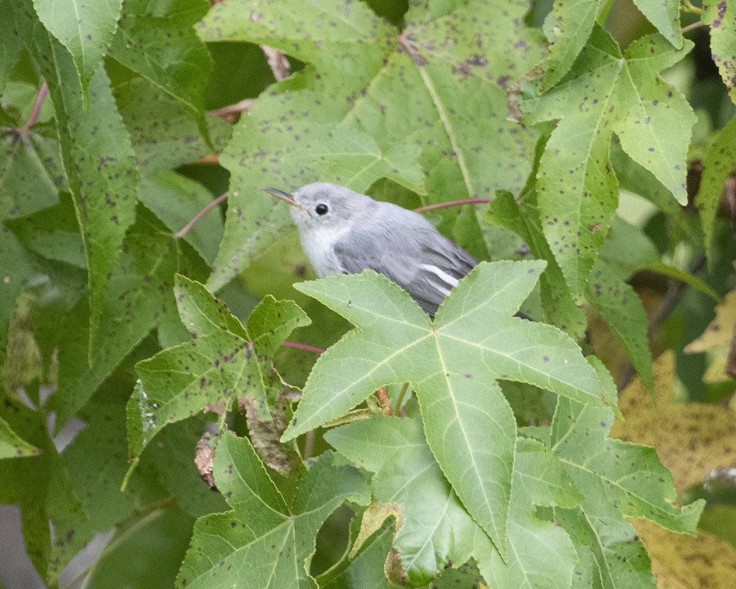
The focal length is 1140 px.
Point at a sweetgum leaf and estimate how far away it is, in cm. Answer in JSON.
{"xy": [449, 369], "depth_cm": 29.7}
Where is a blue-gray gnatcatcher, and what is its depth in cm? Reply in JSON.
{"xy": [376, 240], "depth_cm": 38.0}
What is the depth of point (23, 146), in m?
0.387
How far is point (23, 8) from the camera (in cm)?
34.3
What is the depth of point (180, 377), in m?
0.325
